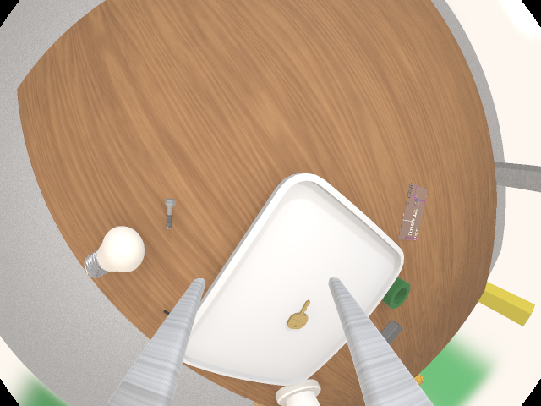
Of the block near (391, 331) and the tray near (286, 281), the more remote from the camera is the block.
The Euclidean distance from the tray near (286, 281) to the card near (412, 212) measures 8.6 inches.
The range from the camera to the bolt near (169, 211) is 6.8 inches.
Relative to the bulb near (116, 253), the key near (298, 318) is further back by 3.7 inches.
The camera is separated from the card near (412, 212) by 10.0 inches.
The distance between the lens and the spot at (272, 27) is 6.7 inches.
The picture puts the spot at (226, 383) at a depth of 9.2 inches.
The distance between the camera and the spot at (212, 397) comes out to 44.2 inches.
